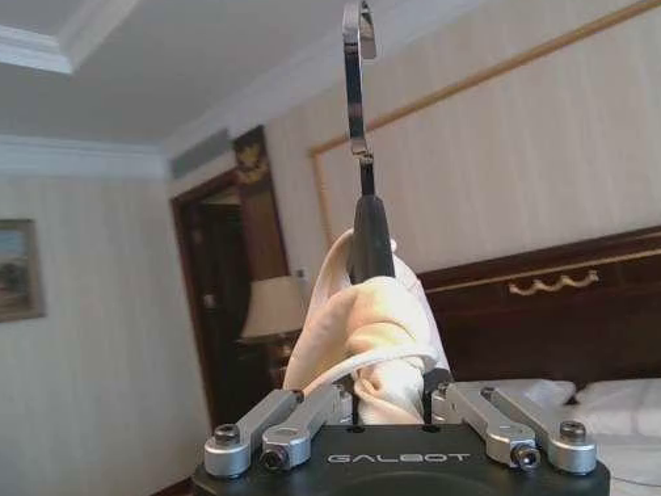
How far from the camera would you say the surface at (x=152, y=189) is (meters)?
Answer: 3.884 meters
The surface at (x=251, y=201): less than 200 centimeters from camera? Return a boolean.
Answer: false
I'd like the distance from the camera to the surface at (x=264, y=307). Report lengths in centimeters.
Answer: 275.0 centimeters
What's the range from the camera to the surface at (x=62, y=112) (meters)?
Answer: 3.044 meters
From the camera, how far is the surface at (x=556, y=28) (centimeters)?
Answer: 200.6 centimeters
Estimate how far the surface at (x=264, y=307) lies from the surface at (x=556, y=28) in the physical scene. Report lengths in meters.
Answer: 1.867 meters
